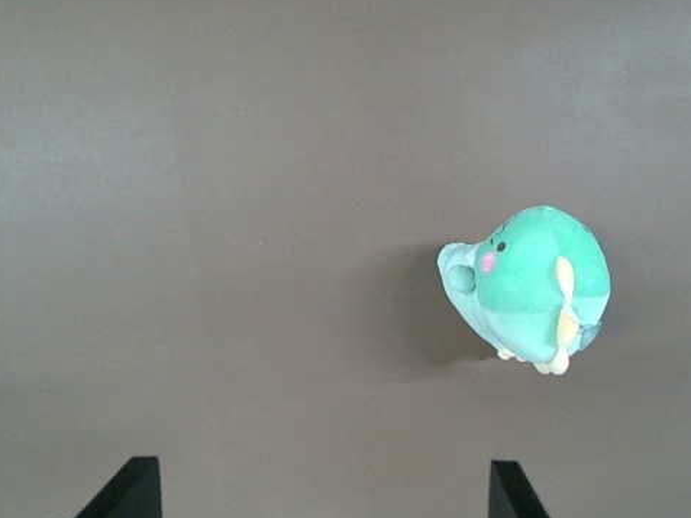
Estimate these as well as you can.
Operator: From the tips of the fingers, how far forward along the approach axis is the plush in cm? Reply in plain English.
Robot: About 25.6 centimetres.
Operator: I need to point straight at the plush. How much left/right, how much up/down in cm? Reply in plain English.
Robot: 13.4 centimetres right and 1.6 centimetres up in the end effector's frame.
